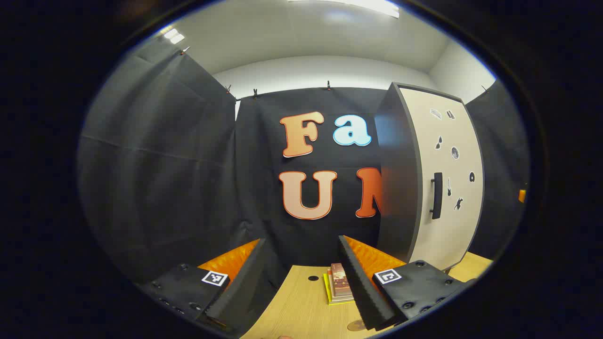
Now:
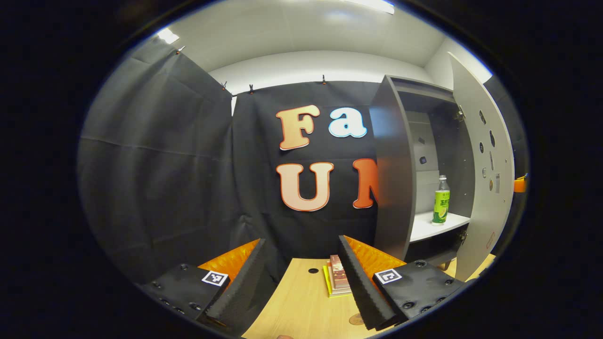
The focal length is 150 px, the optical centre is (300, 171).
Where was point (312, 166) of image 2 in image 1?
[315, 175]
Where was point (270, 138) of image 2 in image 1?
[273, 145]
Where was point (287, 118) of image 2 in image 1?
[290, 125]
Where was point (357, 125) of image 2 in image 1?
[362, 133]
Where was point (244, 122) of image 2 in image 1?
[247, 127]
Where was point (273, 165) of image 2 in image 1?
[276, 173]
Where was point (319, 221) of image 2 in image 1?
[320, 230]
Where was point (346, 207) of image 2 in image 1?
[348, 216]
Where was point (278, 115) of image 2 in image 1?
[281, 121]
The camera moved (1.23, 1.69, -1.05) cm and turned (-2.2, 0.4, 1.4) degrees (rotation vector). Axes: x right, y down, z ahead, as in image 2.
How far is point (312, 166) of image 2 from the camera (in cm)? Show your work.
Same point in image 1: (315, 175)
Lens distortion: small
With the camera's turn undone = (315, 175) rotated by (2.2, -0.4, -1.4) degrees = (314, 169)
Parallax in y = 169 - 166 = 3 px, too small to triangulate
Depth ≈ 91.1 cm
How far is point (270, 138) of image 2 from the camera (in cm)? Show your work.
Same point in image 1: (273, 145)
Lens distortion: small
With the camera's turn undone = (273, 145) rotated by (2.2, -0.4, -1.4) degrees = (271, 140)
Parallax in y = 140 - 138 = 2 px, too small to triangulate
Depth ≈ 97.6 cm
